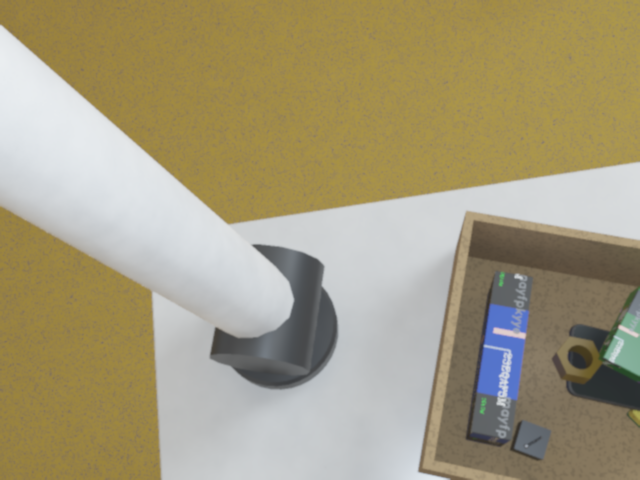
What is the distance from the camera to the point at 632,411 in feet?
2.507

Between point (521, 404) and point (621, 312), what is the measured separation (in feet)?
0.508

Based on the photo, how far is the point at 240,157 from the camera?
1.761 metres

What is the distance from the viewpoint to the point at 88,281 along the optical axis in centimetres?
168.8

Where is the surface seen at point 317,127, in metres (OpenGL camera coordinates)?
(-0.006, 0.273, -1.770)

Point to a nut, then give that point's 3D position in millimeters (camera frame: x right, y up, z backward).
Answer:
(583,350), at (261, -109, -722)

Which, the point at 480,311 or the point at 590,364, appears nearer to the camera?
the point at 590,364

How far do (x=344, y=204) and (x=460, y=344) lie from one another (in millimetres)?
902

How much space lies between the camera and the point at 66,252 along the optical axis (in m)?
1.717

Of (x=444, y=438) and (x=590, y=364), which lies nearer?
(x=590, y=364)

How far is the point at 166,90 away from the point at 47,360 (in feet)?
2.346

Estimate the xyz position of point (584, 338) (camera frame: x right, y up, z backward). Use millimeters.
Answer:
(268, -100, -740)

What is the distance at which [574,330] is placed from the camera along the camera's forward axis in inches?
29.16

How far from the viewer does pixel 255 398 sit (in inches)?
32.54

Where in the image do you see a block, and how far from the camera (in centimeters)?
(528, 436), 75.6 centimeters

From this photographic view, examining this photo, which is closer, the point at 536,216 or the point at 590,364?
the point at 590,364

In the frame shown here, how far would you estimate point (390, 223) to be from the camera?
0.883 meters

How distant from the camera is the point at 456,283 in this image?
728 millimetres

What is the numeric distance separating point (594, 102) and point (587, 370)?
3.895 feet
